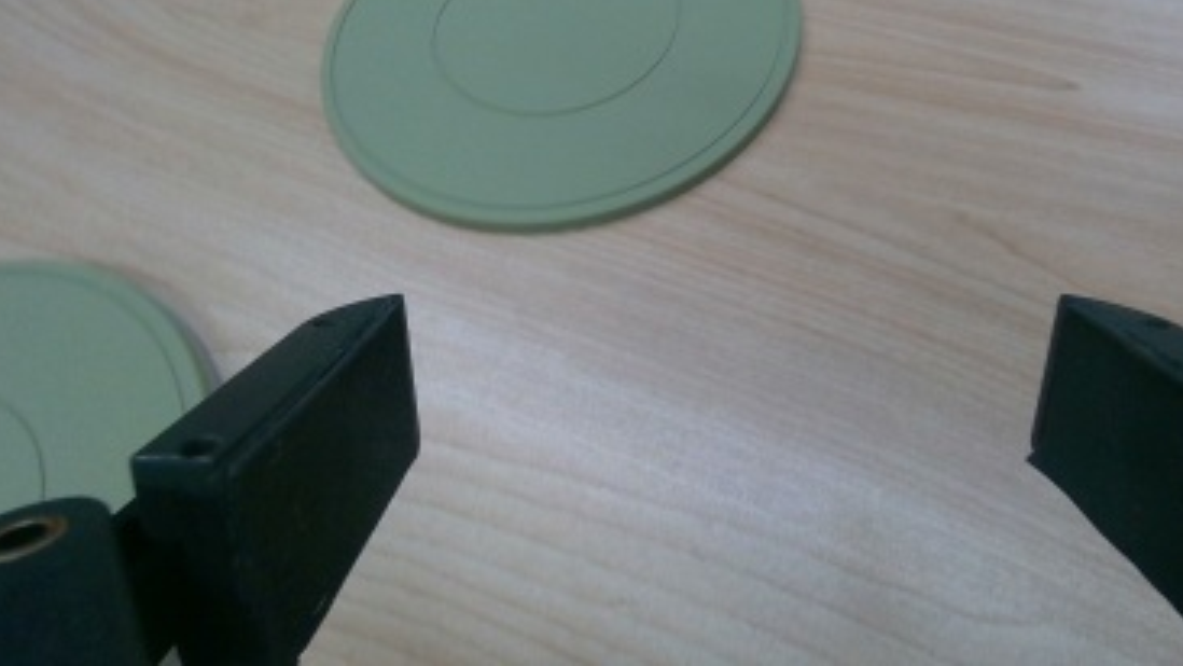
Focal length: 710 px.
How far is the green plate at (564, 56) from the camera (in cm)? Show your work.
Actual size ≈ 15.8 cm
Opposite edges: (328, 59), (796, 59)
Size in the image = 796 − 328 = 468 px
Depth = focal length × actual size / size in the image = 710 × 15.8 / 468 = 24.0 cm
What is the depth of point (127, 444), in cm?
16.9
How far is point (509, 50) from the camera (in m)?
0.236
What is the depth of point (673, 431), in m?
0.172
